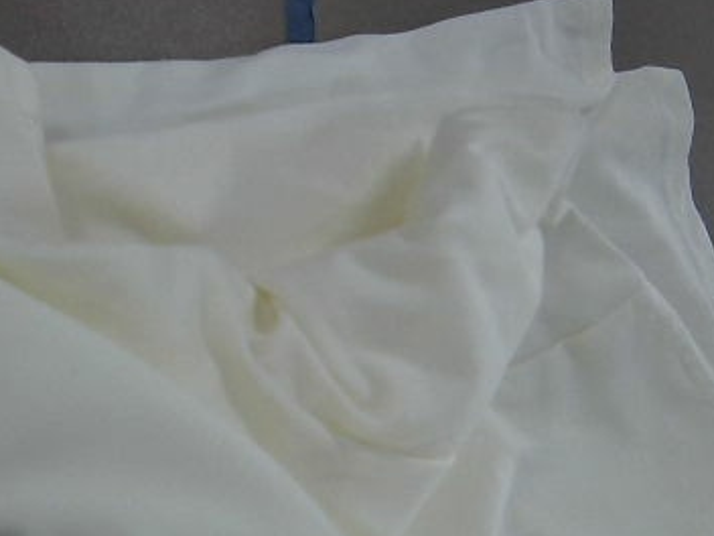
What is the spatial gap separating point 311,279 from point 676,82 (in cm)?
21.0

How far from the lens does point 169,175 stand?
0.208m

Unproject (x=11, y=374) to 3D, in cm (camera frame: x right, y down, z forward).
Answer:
(-4.8, 1.5, 12.9)

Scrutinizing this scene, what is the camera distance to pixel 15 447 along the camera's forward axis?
0.406ft

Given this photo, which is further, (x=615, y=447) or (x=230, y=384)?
(x=615, y=447)

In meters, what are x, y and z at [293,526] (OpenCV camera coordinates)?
(-0.010, 0.039, 0.141)

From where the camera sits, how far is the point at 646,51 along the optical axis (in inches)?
14.27

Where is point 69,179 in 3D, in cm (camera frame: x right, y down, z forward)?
(-5.9, -1.8, 19.4)

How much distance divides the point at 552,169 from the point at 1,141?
124 mm

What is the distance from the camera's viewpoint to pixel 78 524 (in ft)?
0.397

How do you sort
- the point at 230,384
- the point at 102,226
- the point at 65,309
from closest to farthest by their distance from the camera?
the point at 65,309 < the point at 230,384 < the point at 102,226

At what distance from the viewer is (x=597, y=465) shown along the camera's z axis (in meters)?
0.274

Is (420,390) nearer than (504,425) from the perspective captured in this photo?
Yes

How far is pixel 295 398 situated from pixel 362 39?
12.8 centimetres

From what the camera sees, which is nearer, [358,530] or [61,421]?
[61,421]

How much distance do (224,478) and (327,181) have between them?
111 millimetres

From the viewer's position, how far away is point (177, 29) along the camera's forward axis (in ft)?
0.778

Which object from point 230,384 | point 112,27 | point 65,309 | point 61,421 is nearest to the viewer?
point 61,421

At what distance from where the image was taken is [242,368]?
17.0 centimetres

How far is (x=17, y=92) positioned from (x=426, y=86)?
12.5 cm

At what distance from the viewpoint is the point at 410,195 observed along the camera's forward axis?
9.40 inches

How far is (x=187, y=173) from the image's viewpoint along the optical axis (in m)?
0.211

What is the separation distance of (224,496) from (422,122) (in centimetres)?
15.2
